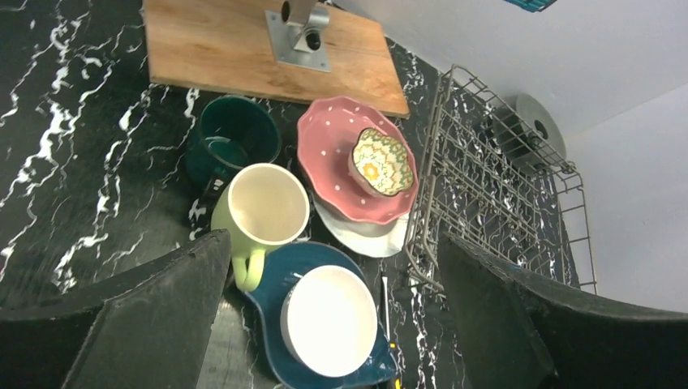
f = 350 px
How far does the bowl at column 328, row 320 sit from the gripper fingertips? 9.5in
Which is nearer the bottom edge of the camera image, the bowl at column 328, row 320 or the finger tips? the bowl at column 328, row 320
